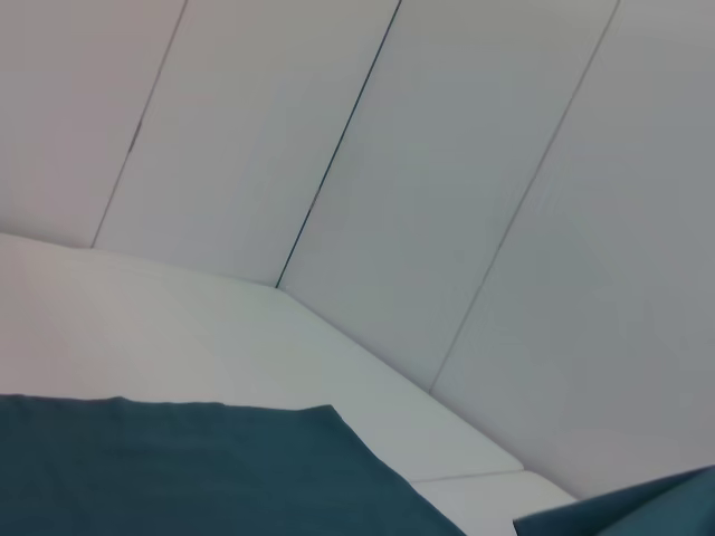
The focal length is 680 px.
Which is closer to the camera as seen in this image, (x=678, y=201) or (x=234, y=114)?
(x=678, y=201)

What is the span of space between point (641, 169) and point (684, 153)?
2.15 inches

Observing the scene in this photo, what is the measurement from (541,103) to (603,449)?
0.51 meters

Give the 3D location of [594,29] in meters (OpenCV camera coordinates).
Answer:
(0.358, -0.357, 1.008)

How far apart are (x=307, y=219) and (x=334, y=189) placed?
0.263ft

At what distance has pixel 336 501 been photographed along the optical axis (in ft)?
1.97

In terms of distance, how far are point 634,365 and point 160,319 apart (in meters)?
0.62

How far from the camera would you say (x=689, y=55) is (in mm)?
920

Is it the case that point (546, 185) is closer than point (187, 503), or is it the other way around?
point (187, 503)

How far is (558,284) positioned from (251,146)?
21.28 inches

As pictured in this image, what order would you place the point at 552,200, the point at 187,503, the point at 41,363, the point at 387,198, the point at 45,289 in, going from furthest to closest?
the point at 387,198 → the point at 552,200 → the point at 45,289 → the point at 41,363 → the point at 187,503

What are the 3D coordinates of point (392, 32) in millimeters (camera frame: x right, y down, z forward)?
(76, -434, 1238)

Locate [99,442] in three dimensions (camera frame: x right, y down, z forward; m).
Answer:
(-0.191, 0.130, 0.523)

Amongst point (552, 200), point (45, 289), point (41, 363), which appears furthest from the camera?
point (552, 200)

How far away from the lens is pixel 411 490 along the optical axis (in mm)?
689

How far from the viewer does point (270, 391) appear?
79.2 cm

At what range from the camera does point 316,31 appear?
3.740 feet

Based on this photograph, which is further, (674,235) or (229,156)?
(229,156)

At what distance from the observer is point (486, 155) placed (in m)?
1.08

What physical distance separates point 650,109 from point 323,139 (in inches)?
21.71

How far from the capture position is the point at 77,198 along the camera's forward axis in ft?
3.19

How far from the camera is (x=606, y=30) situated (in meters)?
1.00

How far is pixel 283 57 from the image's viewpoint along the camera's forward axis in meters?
1.11
